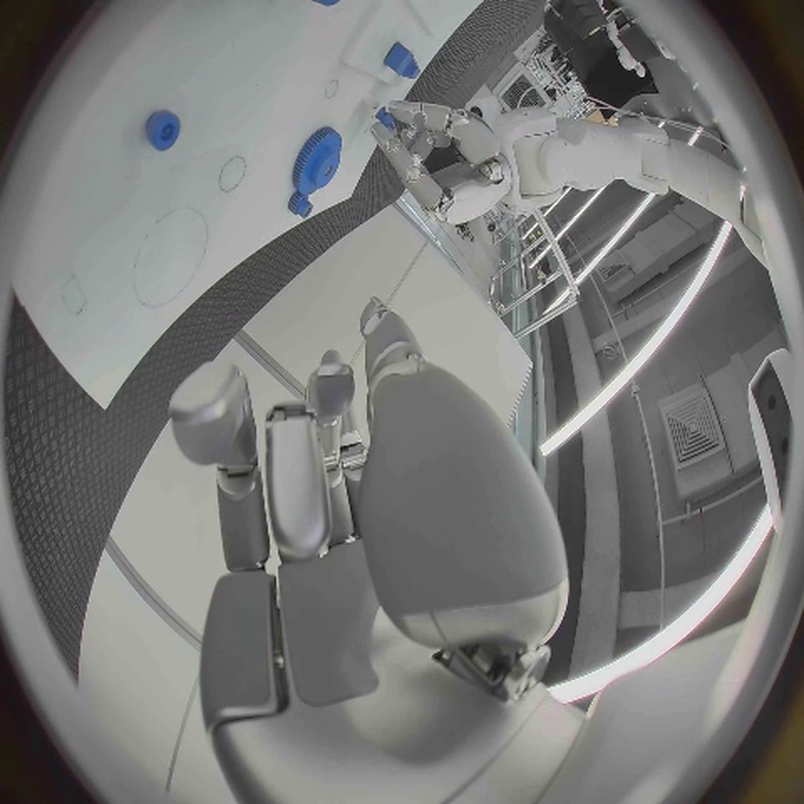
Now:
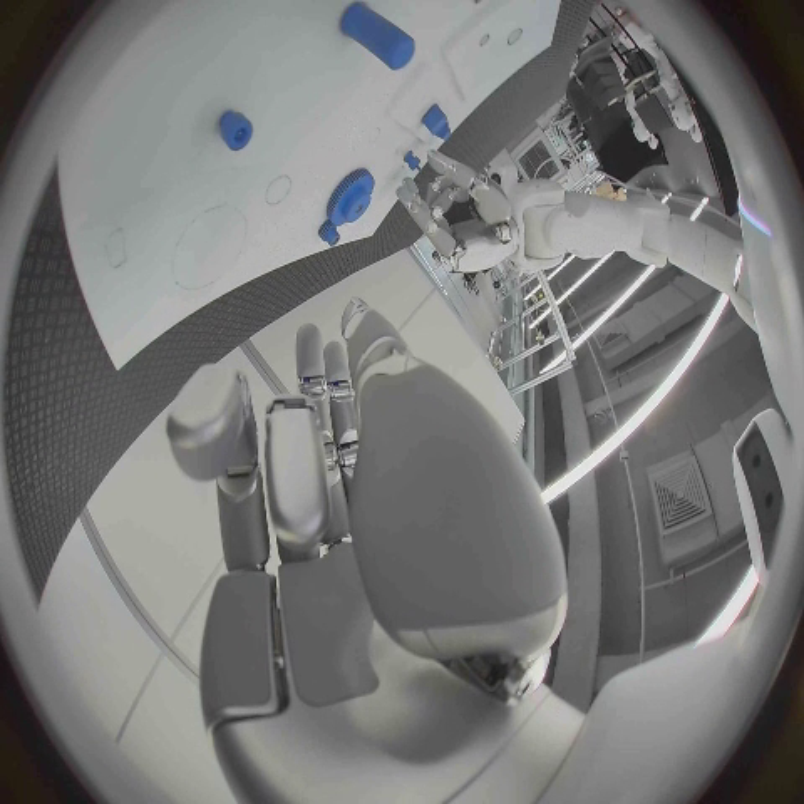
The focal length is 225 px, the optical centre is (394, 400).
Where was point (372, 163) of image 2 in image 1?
[335, 118]
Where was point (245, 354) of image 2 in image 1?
[239, 344]
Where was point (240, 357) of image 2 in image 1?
[234, 348]
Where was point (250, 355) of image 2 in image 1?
[244, 344]
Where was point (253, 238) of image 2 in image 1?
[216, 232]
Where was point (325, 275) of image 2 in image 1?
[307, 249]
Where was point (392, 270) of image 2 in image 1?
[381, 230]
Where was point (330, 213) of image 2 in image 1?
[297, 183]
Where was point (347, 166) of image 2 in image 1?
[307, 128]
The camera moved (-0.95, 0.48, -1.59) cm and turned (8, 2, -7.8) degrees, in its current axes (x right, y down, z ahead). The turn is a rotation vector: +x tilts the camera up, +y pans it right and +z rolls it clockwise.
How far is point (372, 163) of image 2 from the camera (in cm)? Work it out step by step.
Same point in image 1: (335, 118)
Lens distortion: too large to triangulate
Estimated depth ≈ 18.2 cm
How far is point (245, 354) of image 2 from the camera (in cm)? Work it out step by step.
Same point in image 1: (239, 344)
Lens distortion: too large to triangulate
Estimated depth ≈ 89.6 cm
